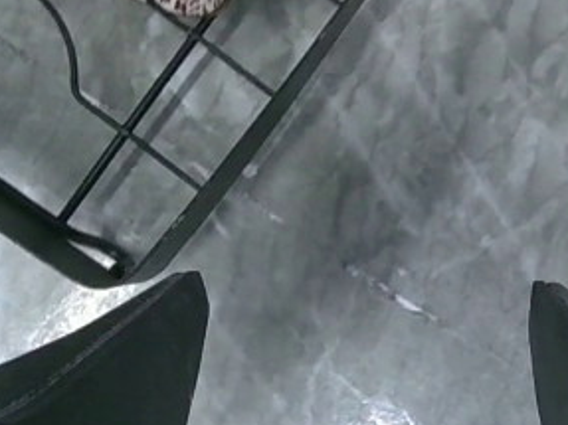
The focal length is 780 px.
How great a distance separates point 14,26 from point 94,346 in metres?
0.18

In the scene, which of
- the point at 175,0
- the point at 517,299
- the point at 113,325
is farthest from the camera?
the point at 517,299

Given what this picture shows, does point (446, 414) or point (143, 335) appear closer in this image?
point (143, 335)

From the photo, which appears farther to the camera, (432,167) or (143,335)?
(432,167)

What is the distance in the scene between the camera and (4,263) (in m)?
0.26

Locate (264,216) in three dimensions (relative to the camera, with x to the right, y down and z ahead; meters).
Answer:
(-0.006, 0.001, 0.260)

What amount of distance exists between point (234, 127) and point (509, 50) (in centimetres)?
10.0

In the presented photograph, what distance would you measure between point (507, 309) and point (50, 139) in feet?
0.53

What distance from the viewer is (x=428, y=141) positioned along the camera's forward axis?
0.865 feet

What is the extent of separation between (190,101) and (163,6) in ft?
0.10

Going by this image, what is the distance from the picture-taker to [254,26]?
26.2cm

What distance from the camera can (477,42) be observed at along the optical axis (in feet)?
0.87

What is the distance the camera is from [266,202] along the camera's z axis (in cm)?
26.0

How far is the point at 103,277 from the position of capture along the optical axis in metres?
0.21

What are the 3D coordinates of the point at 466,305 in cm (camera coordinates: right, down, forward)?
(6.3, 3.2, 26.2)

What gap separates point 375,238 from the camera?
26.1cm

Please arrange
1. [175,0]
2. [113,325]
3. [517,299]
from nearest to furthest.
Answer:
[113,325]
[175,0]
[517,299]

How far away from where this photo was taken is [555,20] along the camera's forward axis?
268 mm

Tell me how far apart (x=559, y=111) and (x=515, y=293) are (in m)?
0.07

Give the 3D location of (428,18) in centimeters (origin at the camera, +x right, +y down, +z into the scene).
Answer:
(5.0, -6.8, 26.5)

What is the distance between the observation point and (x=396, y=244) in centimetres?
26.2

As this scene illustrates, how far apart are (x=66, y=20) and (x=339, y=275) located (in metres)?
0.12

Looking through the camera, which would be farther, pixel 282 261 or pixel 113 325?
pixel 282 261
